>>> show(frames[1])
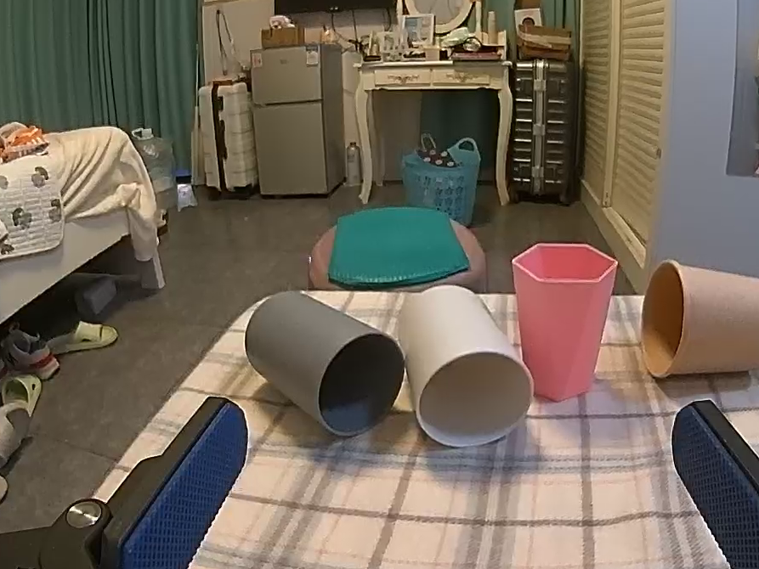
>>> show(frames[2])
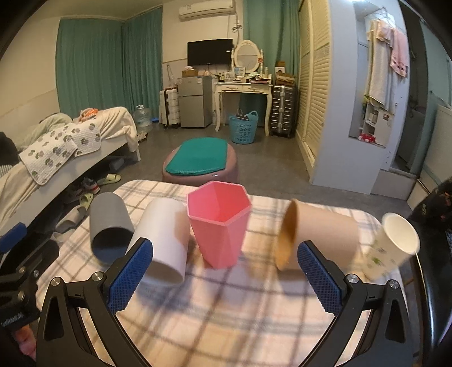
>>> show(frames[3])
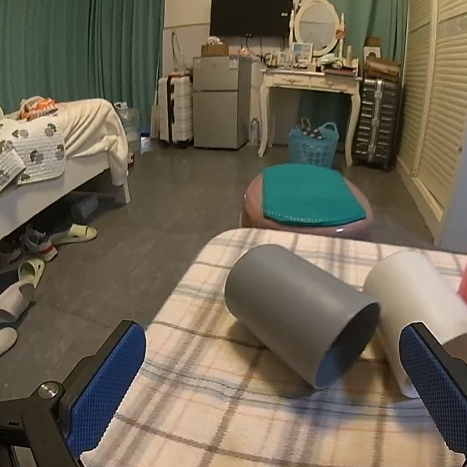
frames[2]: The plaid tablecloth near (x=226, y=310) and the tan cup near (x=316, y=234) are 12.8 centimetres apart.
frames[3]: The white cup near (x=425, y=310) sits 18.1 centimetres from the camera.
